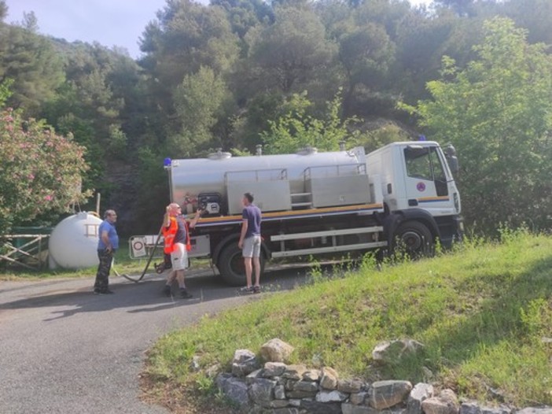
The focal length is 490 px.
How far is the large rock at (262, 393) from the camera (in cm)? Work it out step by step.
Endpoints: (249, 390), (274, 390)
True size ≈ 23.6 cm
Apparent size = 274 - 249 = 25 px
Distance from the camera = focal length * true size / apparent size = 490 * 23.6 / 25 = 462.6 cm
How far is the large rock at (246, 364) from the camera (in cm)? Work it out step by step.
Endpoints: (244, 348), (244, 376)
True size ≈ 28.3 cm
Apparent size = 376 - 348 = 28 px
Distance from the camera = focal length * true size / apparent size = 490 * 28.3 / 28 = 495.2 cm
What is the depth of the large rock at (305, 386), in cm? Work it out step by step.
Endpoints: (293, 385), (318, 388)
True size ≈ 23.0 cm
Apparent size = sqrt((318 - 293)^2 + (388 - 385)^2) = 25 px
Distance from the camera = focal length * true size / apparent size = 490 * 23.0 / 25 = 450.8 cm
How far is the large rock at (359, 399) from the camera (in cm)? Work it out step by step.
Endpoints: (349, 398), (368, 398)
True size ≈ 16.4 cm
Apparent size = 368 - 349 = 19 px
Distance from the camera = focal length * true size / apparent size = 490 * 16.4 / 19 = 422.9 cm
